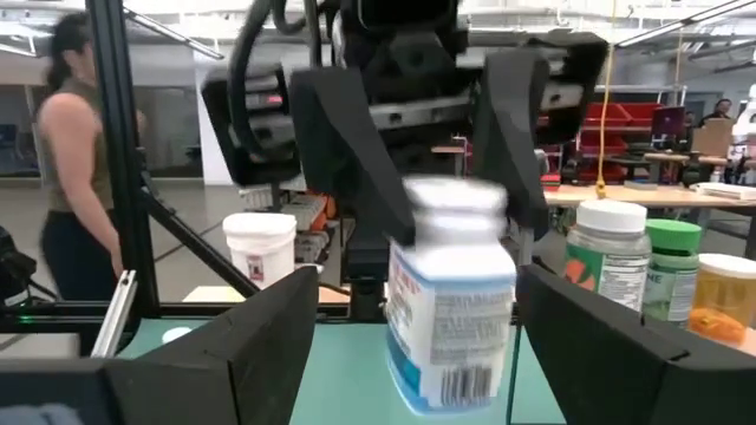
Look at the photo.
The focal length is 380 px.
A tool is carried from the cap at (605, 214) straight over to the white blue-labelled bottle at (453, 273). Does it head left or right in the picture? left
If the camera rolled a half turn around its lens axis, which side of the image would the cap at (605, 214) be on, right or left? left
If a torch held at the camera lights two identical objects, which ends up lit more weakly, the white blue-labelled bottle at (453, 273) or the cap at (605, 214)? the cap
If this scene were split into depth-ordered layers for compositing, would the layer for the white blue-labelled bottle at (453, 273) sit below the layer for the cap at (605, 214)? no
